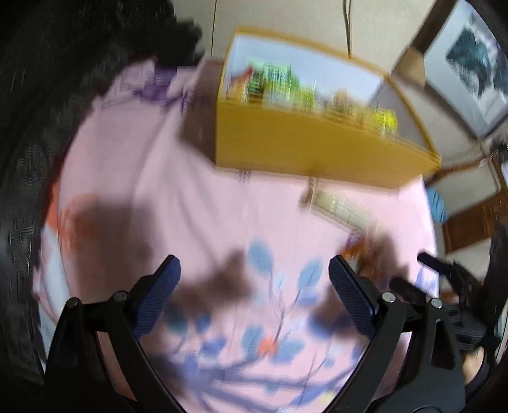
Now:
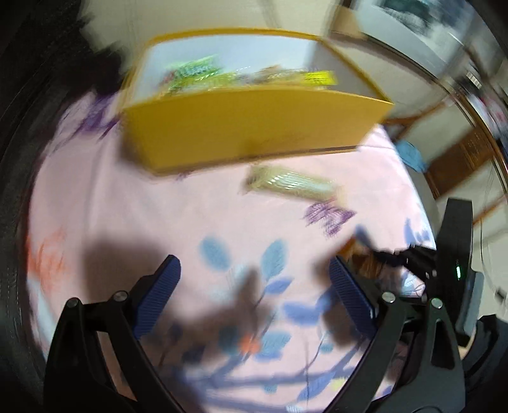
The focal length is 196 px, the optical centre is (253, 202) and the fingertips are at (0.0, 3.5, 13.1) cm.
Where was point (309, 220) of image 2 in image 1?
[345, 247]
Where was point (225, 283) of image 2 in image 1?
[263, 286]
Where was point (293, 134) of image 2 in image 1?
[355, 168]
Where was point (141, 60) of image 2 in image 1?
[228, 50]
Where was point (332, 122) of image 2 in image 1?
[389, 167]
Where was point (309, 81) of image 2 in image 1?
[376, 121]
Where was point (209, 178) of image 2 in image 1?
[269, 185]
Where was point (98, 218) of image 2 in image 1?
[146, 192]
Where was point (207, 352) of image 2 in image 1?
[228, 346]
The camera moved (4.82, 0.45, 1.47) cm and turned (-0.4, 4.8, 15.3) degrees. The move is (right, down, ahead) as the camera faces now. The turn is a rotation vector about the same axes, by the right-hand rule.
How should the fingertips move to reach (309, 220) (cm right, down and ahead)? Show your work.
Same point in image 1: (345, 247)
Lens distortion: too large to triangulate
Depth ≈ 23.5 cm
Right of the camera ≈ 6.9 cm
Down from the camera ≈ 2.2 cm
Offset = (right, down, depth) - fingertips = (6.9, 2.2, 23.5) - (0.0, 3.5, 13.1) = (6.9, -1.3, 10.4) cm
If I closed now, would that point be between the fingertips? no
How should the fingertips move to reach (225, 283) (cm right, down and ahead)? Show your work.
Same point in image 1: (263, 286)
Lens distortion: too large to triangulate
Depth ≈ 19.2 cm
Right of the camera ≈ -3.0 cm
Down from the camera ≈ 8.5 cm
Offset = (right, down, depth) - fingertips = (-3.0, 8.5, 19.2) - (0.0, 3.5, 13.1) = (-3.0, 5.0, 6.1) cm
If I closed now, would that point be between the fingertips? no
